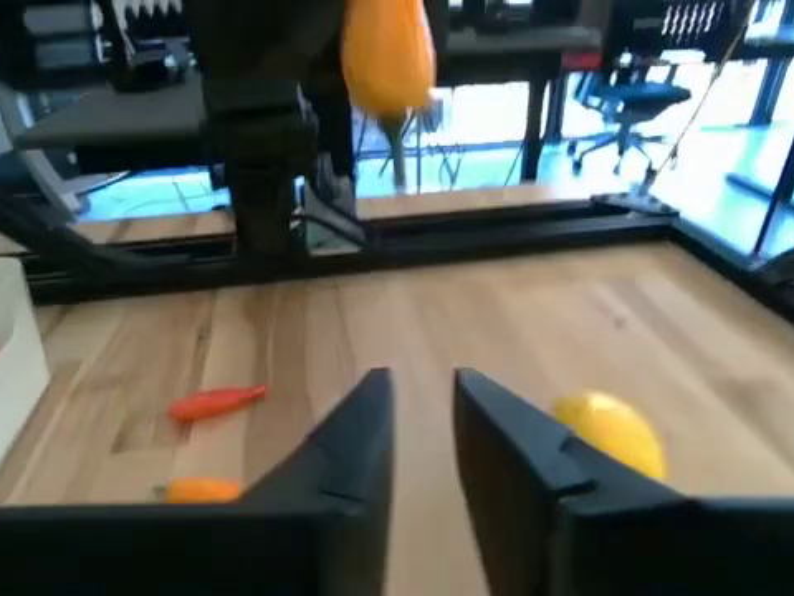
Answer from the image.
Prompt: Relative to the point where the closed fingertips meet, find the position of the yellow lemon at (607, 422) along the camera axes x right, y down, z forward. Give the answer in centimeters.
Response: [9.3, 3.8, 13.3]

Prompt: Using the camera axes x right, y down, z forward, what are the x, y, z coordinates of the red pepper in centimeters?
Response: [-9.9, 6.2, 31.9]

